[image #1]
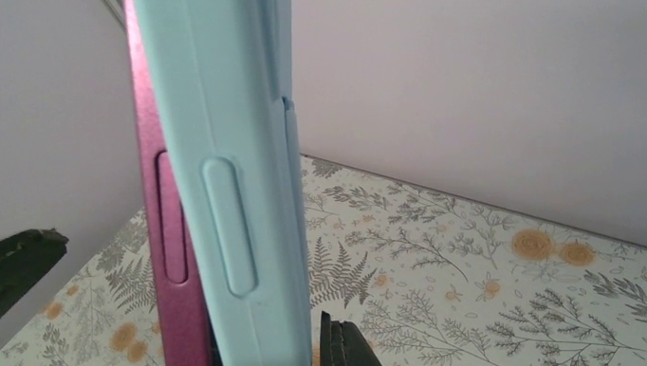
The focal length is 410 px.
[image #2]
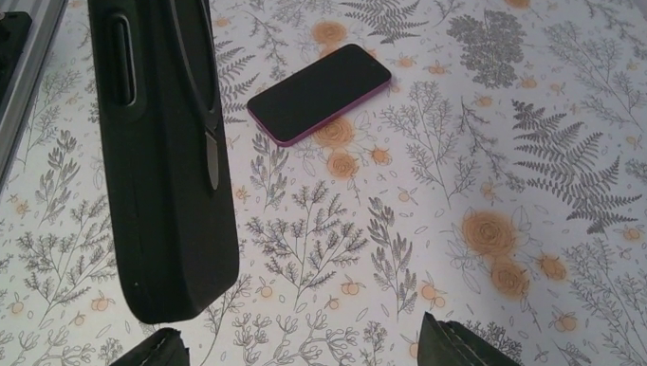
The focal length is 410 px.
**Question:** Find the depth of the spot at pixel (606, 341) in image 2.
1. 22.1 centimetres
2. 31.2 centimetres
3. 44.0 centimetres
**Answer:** 2

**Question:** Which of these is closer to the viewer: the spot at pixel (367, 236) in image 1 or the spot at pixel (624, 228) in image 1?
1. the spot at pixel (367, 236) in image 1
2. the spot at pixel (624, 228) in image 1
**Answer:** 2

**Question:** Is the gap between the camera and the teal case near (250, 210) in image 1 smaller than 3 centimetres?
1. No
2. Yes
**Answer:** 1

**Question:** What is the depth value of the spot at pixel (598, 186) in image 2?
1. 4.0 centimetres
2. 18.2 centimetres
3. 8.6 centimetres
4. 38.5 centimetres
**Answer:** 4

